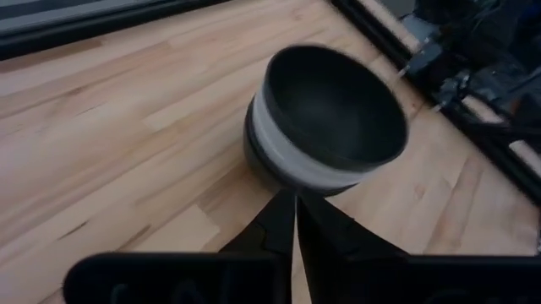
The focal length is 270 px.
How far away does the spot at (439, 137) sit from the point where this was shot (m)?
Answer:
Around 0.561 metres.
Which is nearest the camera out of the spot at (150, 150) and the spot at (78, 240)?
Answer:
The spot at (78, 240).
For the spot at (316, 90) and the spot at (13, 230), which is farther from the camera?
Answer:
The spot at (316, 90).
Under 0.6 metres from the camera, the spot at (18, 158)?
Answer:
Yes.
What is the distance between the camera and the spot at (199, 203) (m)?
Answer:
Around 0.304 metres.
